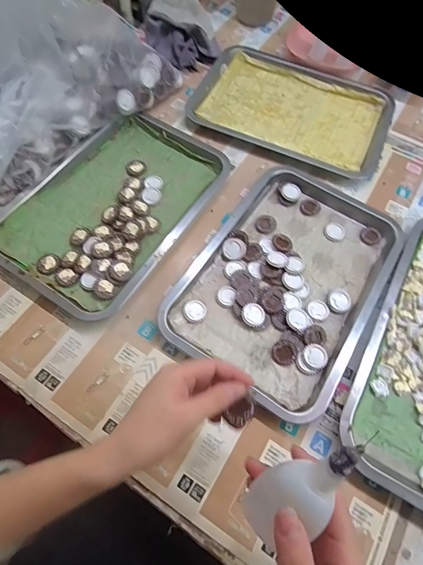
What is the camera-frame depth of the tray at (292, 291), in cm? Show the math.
Edges: (361, 202), (256, 402)
Real span parallel to the image plane ≈ 28.4 cm
Span in the image = √((361 − 256)² + (402 − 202)²) = 226 px
Focal length ≈ 330 px
Depth = focal length × real span ÷ span in the image = 330 × 28.4 ÷ 226 = 41.5 cm
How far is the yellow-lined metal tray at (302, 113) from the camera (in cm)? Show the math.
Edges: (199, 84), (384, 145)
Real span parallel to the image plane ≈ 32.0 cm
Span in the image = √((384 − 199)² + (145 − 84)²) = 195 px
Depth = focal length × real span ÷ span in the image = 330 × 32.0 ÷ 195 = 54.2 cm
